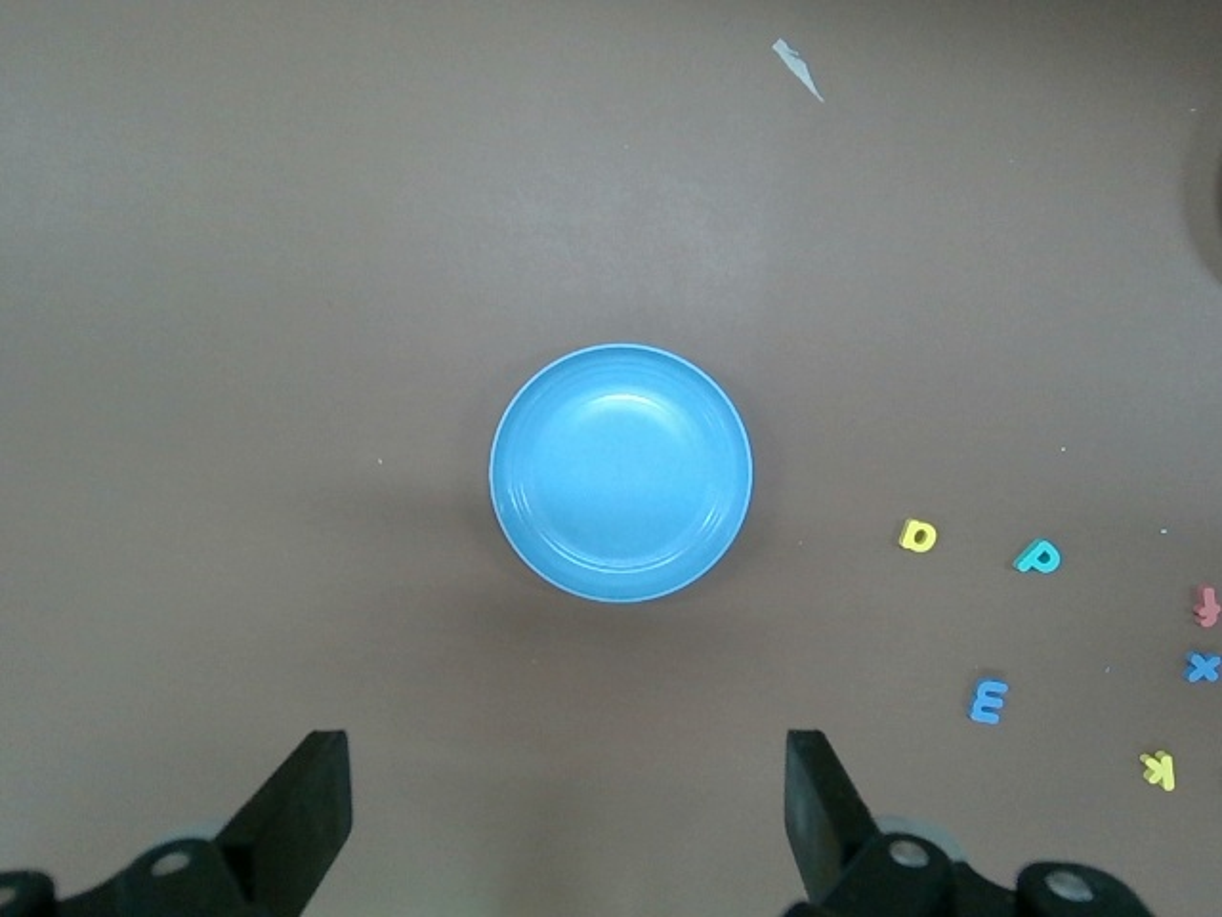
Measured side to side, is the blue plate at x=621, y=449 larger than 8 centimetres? Yes
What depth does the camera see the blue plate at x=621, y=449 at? About 572 millimetres
